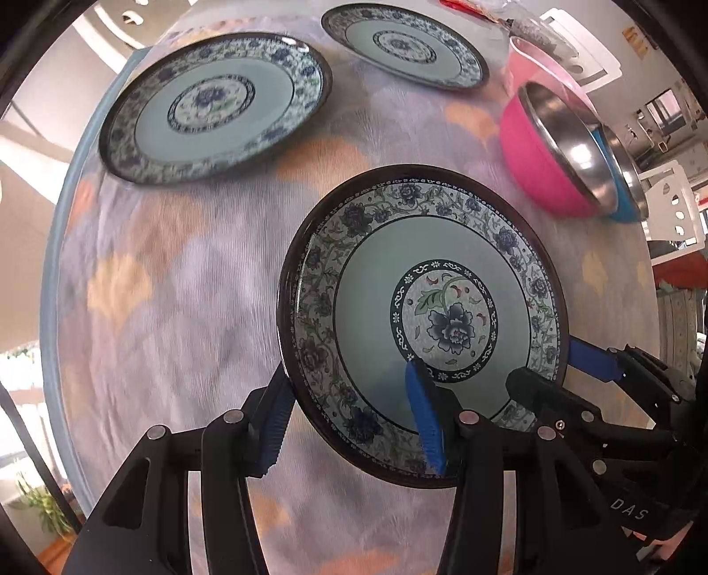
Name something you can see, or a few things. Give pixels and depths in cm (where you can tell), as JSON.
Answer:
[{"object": "patterned tablecloth", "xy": [177, 309]}, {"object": "floral blue-green plate", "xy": [375, 309], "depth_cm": 15.1}]

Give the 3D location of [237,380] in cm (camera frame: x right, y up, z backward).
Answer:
(-6.3, -4.8, -13.8)

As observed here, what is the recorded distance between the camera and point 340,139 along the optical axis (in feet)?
0.60

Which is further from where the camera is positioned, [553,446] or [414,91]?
[414,91]

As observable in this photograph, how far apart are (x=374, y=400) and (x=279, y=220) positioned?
0.391ft

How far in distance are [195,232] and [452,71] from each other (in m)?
0.33

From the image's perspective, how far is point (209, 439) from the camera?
65 mm

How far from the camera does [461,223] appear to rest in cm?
17.3

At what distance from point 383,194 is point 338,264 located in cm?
5.3

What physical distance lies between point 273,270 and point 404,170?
0.10 metres

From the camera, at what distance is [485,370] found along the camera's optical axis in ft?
0.51

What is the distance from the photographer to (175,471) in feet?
0.19

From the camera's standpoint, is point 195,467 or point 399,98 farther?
point 399,98

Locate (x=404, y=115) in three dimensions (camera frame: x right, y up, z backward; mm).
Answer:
(47, 159, -201)

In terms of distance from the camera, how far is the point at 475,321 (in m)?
0.16

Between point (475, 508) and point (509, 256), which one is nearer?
point (475, 508)

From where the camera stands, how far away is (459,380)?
15.1cm

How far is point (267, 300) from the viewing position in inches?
5.86
